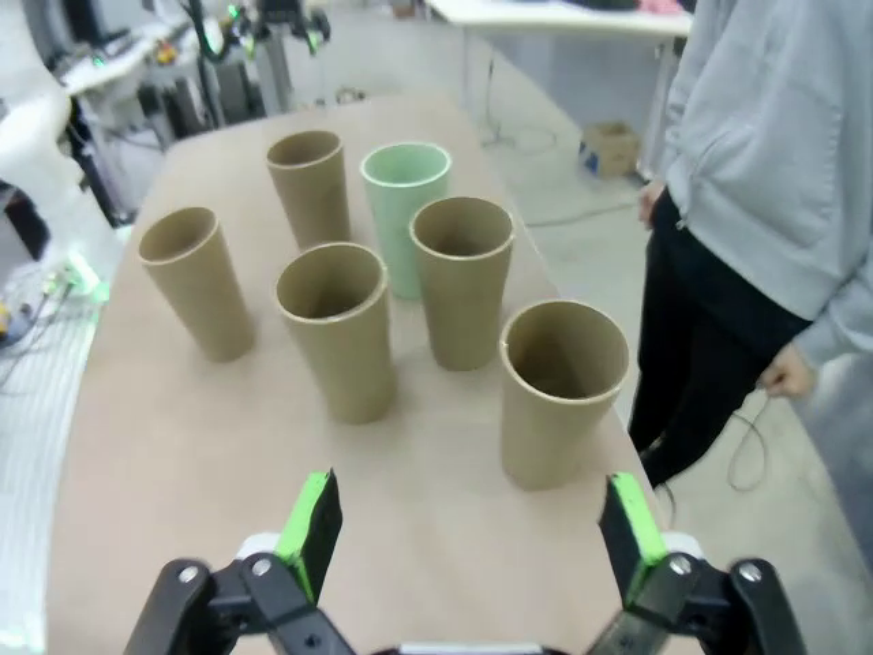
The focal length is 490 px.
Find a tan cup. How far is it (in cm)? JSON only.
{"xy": [195, 299], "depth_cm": 43.1}
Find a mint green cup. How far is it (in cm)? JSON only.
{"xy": [407, 187], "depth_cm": 43.5}
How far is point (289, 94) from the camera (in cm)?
281.1
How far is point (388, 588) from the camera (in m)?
0.362
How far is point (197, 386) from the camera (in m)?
0.497
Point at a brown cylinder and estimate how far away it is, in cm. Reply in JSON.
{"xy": [332, 292], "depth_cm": 41.7}
